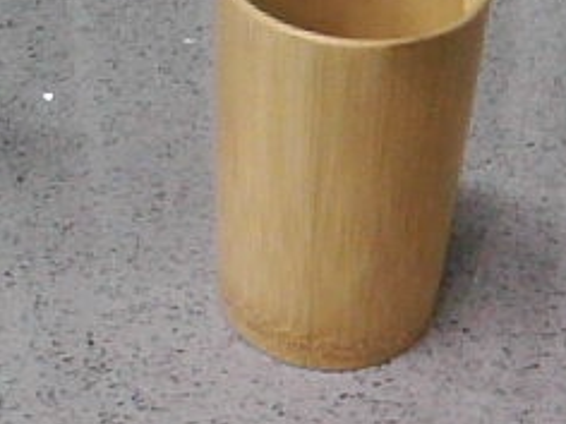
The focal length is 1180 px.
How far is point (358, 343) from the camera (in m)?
0.397
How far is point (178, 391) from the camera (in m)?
0.389
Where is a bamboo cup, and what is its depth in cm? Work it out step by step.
Position in the image: (353, 3)
Endpoints: (219, 134), (466, 134)
Apparent span = 466 - 219 = 247 px
True span ≈ 7.5 cm
Depth = focal length * true span / apparent span = 1180 * 7.5 / 247 = 35.8 cm
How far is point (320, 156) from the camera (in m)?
0.341
